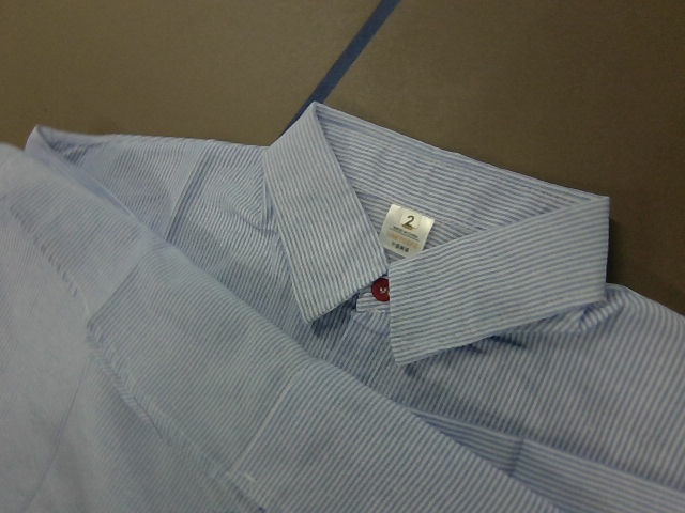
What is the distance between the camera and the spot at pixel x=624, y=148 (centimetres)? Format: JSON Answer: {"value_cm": 23.7}
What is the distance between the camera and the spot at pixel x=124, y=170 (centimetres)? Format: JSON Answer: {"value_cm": 33.5}
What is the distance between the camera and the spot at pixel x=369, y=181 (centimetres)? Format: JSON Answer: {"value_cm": 27.3}
